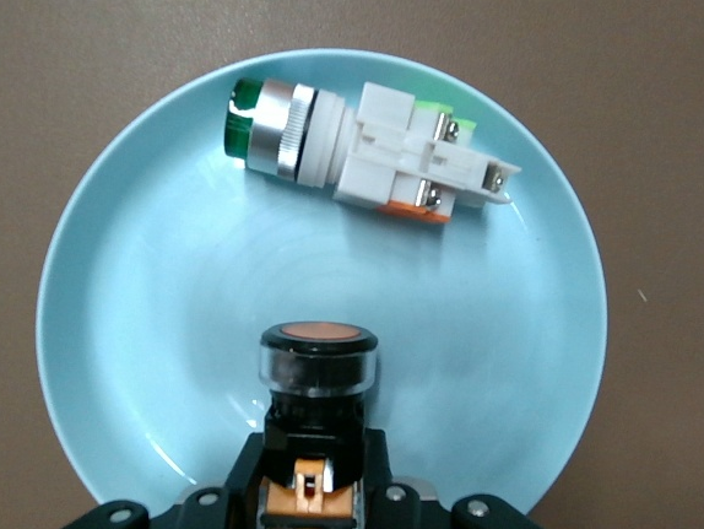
Let me know the depth of the orange switch located at <317, 361>. In cm, please. No need to be exact.
Answer: 14
What's the z-distance of pixel <423, 86> from the camera? In cm, please. No need to be exact.
Answer: 15
Tell me how far into the scene pixel <669, 340> sits, measured from the camera. In cm, please. No need to be exact.
Answer: 18
camera to pixel <529, 373> distance pls
In cm, please. No need to be exact.
Answer: 17
distance camera pixel <80, 523>
In cm, please. No need to be exact.
Answer: 10
Could you tell me how far apart the orange switch located at <317, 361> and pixel <669, 340> really are? In cm, please. No need to be exact.
Answer: 14
